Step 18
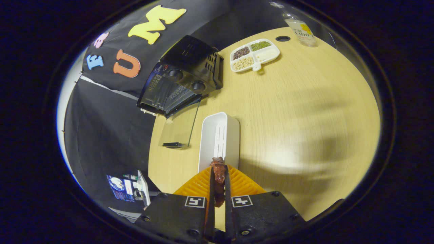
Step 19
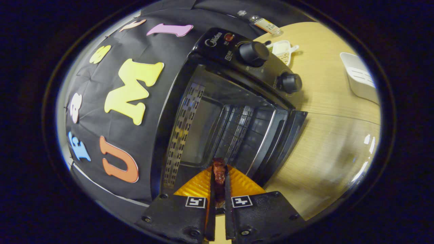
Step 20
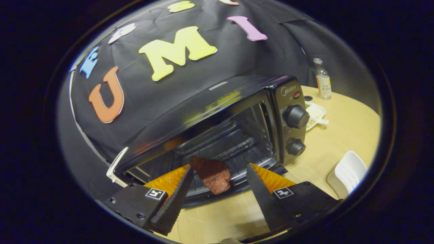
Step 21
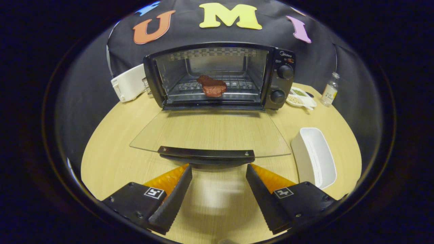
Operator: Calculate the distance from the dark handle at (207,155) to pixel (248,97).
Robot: 20.2 centimeters
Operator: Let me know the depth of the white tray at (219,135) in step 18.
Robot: 24.1 centimeters
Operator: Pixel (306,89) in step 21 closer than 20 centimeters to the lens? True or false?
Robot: false
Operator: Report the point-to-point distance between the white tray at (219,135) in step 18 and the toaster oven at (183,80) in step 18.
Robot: 18.4 centimeters
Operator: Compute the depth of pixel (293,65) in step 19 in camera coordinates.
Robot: 18.0 centimeters
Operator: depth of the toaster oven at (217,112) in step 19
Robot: 32.0 centimeters
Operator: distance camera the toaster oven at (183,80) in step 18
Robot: 24.5 centimeters
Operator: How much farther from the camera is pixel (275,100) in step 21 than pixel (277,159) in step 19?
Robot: 8.4 centimeters
